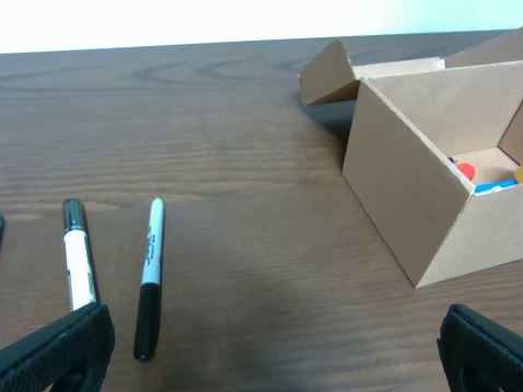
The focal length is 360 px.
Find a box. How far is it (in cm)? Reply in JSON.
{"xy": [496, 114], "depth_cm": 35.0}
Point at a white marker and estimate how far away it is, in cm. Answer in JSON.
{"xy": [80, 277], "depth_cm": 24.0}
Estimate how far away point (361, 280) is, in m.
0.264
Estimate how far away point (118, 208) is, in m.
0.308
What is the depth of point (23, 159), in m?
0.350
